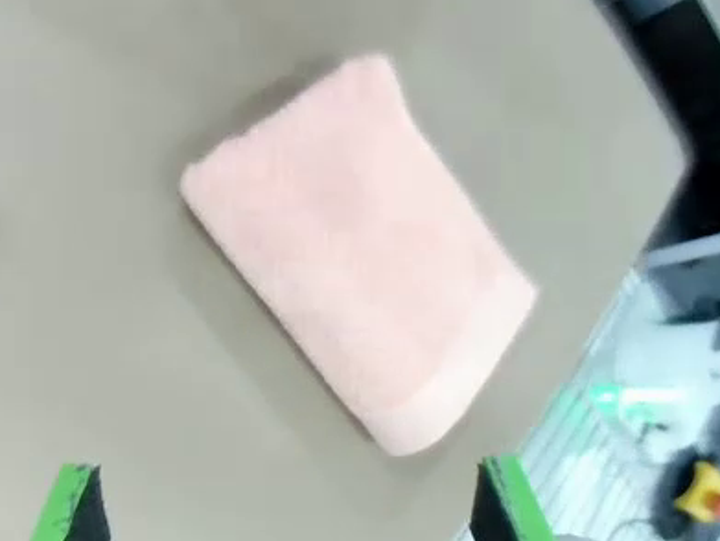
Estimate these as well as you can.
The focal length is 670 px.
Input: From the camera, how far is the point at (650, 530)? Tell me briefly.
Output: Roughly 933 mm.
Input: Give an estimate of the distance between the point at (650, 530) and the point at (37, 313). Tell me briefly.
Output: Looks like 941 mm.
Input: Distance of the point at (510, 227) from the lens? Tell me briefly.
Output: Around 644 mm.
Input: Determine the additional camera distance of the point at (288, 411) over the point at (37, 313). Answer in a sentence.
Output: It's 87 mm deeper.
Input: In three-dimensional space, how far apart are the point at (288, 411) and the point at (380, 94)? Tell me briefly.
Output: Looks like 247 mm.
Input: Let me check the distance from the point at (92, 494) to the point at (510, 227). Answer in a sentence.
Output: I'd say 561 mm.
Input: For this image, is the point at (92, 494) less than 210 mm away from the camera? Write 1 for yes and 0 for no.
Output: 1
